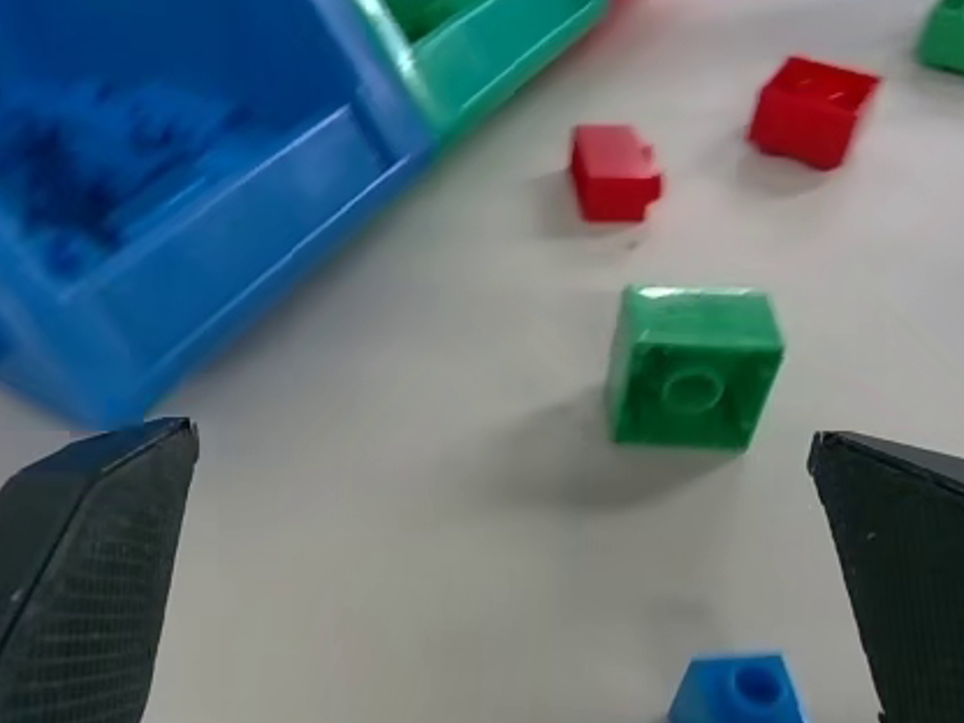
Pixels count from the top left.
Q1. Which would the camera see as farther away: the red block at x=814, y=103 or the green brick at x=696, y=358?
A1. The red block, by depth.

Q2. the green brick at x=696, y=358, width
Measure in cm.
A2. Something like 3.5 centimetres.

Q3. Tell me the width of the red block at x=814, y=103 in the real world. Measure in cm.
A3. Roughly 3.1 centimetres.

